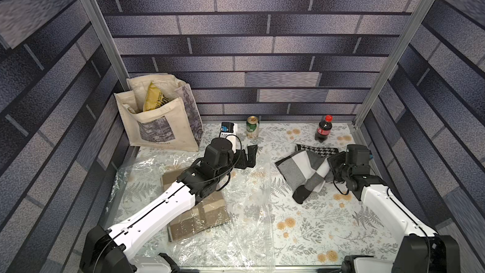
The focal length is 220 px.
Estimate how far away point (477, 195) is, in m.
0.63
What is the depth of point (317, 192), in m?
0.96
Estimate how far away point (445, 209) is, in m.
0.73
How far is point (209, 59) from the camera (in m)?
0.99
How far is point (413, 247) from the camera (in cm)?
41.6
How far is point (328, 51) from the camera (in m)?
0.97
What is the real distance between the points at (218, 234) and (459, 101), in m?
0.90
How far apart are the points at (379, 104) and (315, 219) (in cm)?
65.3
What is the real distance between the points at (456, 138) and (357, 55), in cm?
49.3
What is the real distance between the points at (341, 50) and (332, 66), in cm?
8.2
